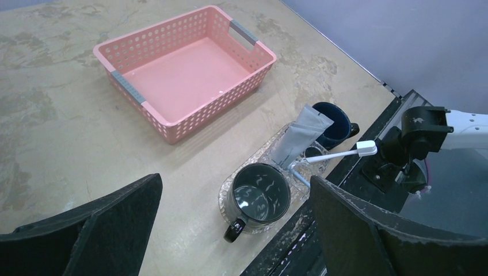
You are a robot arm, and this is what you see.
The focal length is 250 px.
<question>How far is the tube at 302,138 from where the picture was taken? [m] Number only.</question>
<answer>0.350</answer>
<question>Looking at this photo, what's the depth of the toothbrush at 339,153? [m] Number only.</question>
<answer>0.413</answer>
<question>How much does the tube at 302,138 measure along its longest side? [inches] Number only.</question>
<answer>4.1</answer>
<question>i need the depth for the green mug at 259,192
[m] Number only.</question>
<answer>0.438</answer>
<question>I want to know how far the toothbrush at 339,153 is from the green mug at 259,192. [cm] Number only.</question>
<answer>15.2</answer>
